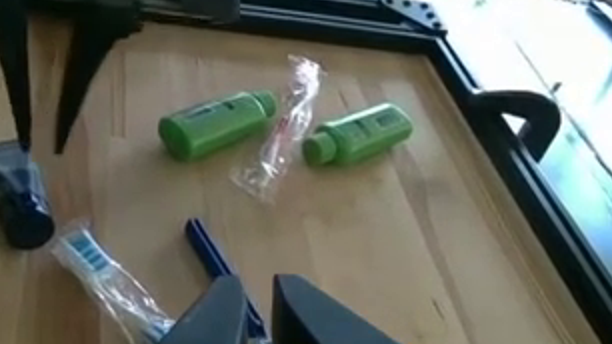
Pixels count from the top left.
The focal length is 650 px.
How much distance separates the camera from the point at (213, 77), in inches? Format: JSON
Answer:
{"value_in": 22}
Estimate depth: the point at (435, 287). Give it in inches. Format: JSON
Answer:
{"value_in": 17}
Check whether the distance from the camera to the point at (165, 209) is below 20 in. Format: JSON
Answer:
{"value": true}
Give me the direct distance from the point at (499, 1) to the point at (213, 77). Give it in inches. Format: JSON
Answer:
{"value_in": 121}
